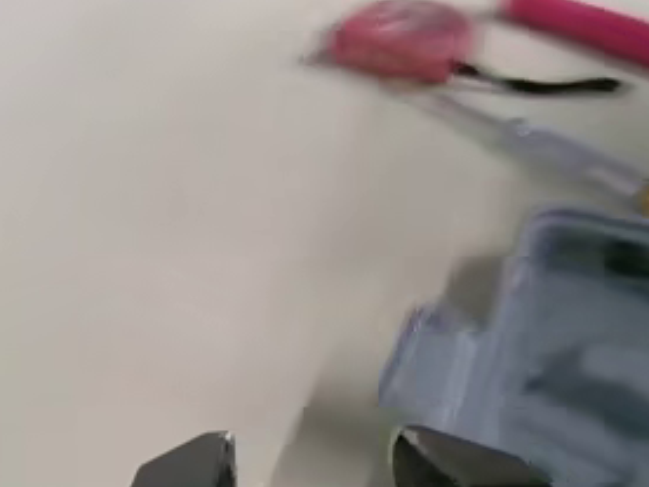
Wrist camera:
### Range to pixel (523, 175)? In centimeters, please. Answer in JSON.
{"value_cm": 34.8}

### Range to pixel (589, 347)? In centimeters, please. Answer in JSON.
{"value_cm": 25.4}

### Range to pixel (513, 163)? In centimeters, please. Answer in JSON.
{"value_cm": 35.4}

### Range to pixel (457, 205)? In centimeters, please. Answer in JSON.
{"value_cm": 32.7}

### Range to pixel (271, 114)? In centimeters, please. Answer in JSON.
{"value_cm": 37.2}

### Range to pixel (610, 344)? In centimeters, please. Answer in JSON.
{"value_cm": 25.5}

